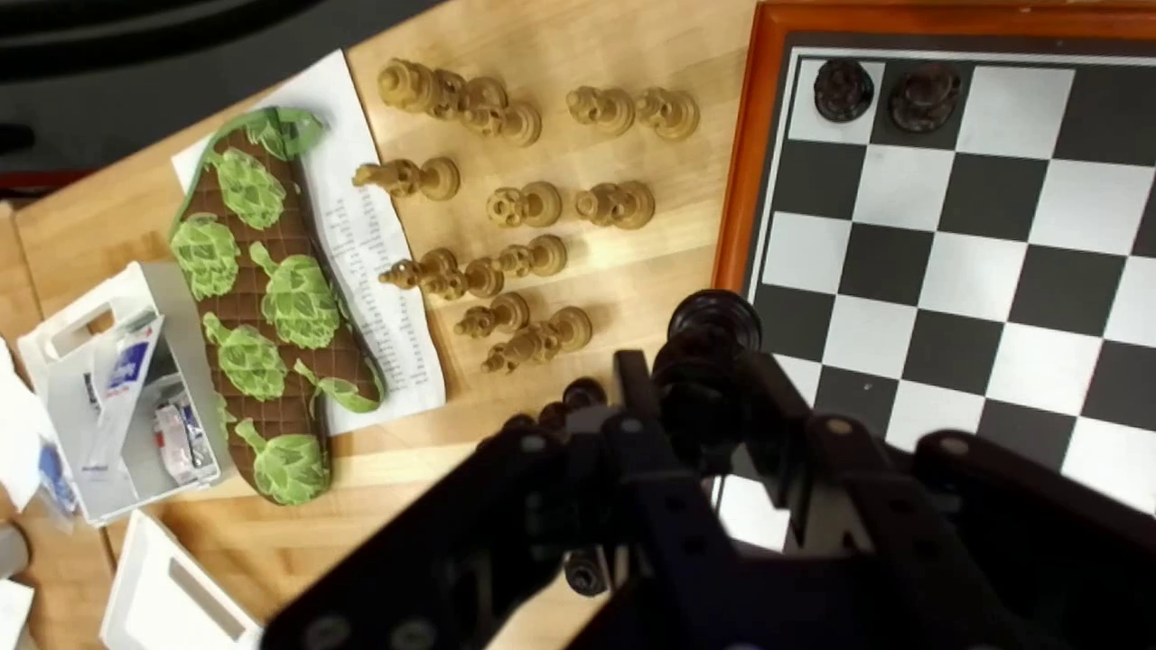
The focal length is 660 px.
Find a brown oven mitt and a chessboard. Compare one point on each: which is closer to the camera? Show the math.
Brown oven mitt: pixel (291, 357), depth ~ 52.3 cm
Chessboard: pixel (949, 278), depth ~ 33.6 cm
Comparison: 33.6 < 52.3
Closer: chessboard
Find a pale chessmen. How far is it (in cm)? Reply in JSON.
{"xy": [611, 204], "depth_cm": 36.1}
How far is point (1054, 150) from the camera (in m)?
0.310
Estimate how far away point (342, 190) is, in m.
0.504
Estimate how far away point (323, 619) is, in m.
0.080
